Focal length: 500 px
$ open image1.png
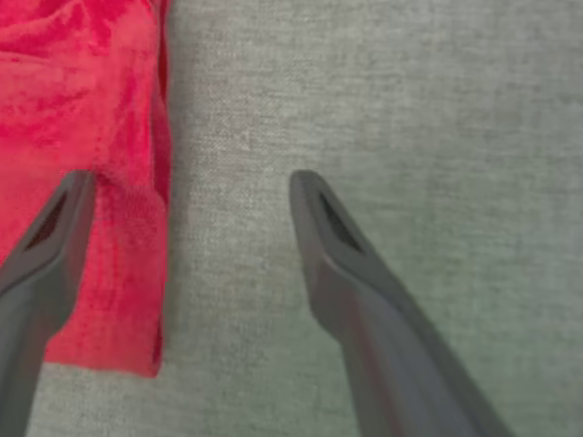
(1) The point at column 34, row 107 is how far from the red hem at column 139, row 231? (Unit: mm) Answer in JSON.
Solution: {"value_mm": 42}
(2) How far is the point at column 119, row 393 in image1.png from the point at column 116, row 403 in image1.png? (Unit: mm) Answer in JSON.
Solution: {"value_mm": 3}
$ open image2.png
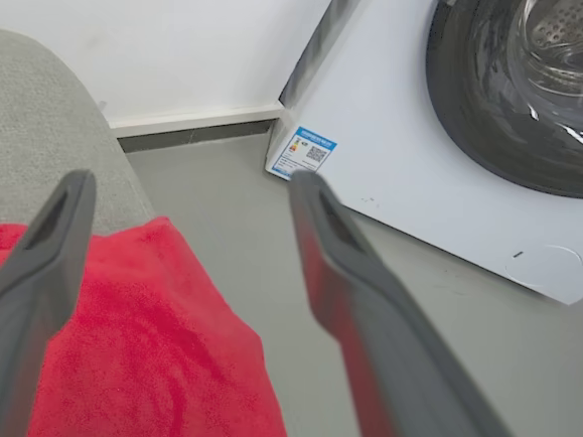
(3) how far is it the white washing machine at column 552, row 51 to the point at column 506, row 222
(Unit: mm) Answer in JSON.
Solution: {"value_mm": 309}
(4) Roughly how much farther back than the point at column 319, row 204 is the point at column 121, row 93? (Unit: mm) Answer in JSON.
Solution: {"value_mm": 542}
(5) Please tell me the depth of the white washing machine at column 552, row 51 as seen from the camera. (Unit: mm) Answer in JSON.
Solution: {"value_mm": 638}
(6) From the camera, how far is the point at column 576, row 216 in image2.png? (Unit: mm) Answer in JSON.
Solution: {"value_mm": 849}
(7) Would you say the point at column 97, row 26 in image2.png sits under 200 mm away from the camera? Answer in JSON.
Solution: {"value": false}
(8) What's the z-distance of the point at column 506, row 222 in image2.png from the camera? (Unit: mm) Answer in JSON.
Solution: {"value_mm": 871}
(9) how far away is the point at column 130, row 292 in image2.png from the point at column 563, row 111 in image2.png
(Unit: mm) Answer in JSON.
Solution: {"value_mm": 651}
